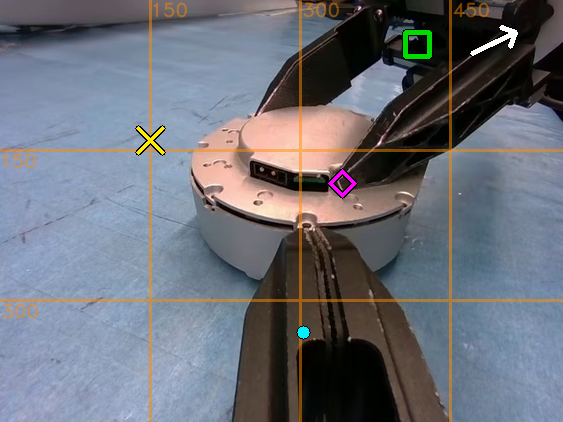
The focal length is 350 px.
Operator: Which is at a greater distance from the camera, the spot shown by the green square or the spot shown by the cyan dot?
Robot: the spot shown by the green square
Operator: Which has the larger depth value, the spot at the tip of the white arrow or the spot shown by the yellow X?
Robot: the spot shown by the yellow X
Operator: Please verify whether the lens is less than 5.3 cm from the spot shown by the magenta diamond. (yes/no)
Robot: no
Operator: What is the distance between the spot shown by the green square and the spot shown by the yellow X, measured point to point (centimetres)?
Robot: approx. 15.8 cm
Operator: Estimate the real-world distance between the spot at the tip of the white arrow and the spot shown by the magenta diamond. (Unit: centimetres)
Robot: approx. 7.4 cm
